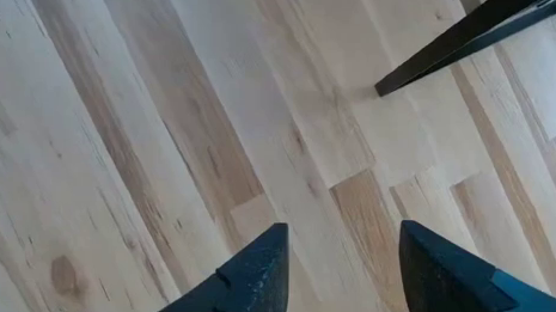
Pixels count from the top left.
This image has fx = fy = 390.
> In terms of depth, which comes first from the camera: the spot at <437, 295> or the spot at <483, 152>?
the spot at <437, 295>
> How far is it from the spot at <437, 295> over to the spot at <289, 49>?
25.2 centimeters
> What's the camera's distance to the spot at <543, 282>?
30.5 centimeters
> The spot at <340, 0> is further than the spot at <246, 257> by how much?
22.5 centimeters
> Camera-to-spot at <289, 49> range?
30.1 centimeters
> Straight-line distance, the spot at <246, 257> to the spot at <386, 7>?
28.3 centimeters
